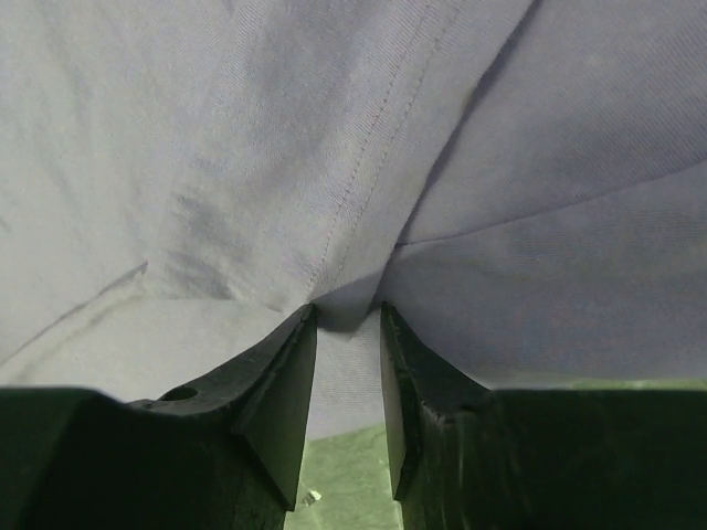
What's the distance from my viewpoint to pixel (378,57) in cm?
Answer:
About 11.3 cm.
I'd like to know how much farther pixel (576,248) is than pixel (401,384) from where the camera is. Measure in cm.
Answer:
About 3.3 cm.
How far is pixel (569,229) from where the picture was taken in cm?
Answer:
About 11.4 cm.
